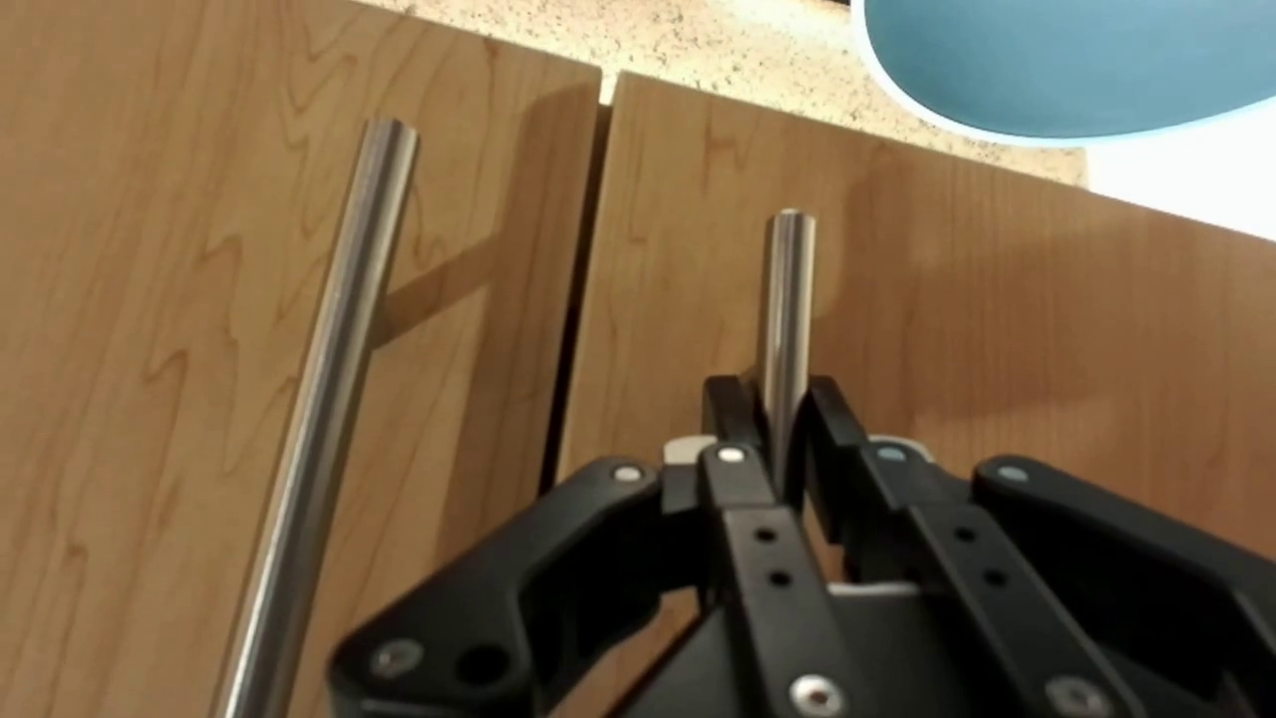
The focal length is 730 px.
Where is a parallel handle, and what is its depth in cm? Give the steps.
Position in the image: (328, 399)
Edge pixels: (293, 416), (349, 429)
Size in pixels = sqrt((349 - 293)**2 + (429 - 416)**2) = 57 px
Actual size ~ 1.1 cm
Depth = focal length * actual size / size in pixels = 730 * 1.1 / 57 = 14.1 cm
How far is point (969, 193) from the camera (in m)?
0.228
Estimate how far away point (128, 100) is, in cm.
17.6
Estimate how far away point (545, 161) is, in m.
0.198
